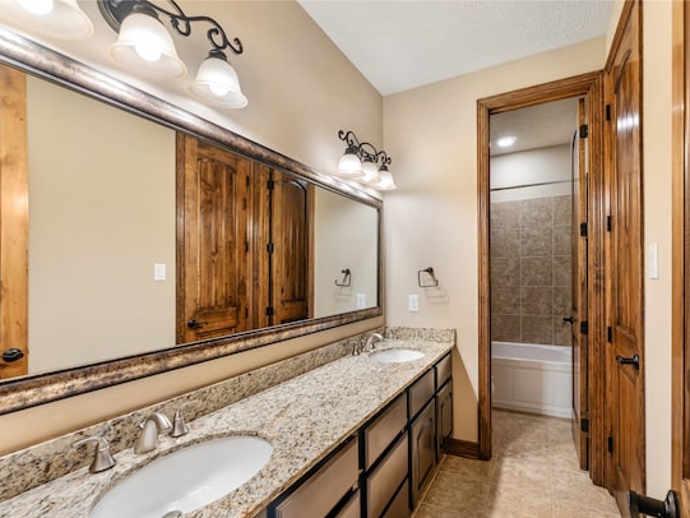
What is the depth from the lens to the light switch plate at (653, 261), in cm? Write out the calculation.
Edge pixels: (651, 243), (653, 279)
True span across the view ≈ 12.5 cm
Span in the image = √((653 - 651)² + (279 - 243)²) = 36 px
Focal length ≈ 340 px
Distance = focal length × true span / span in the image = 340 × 12.5 / 36 = 118.1 cm
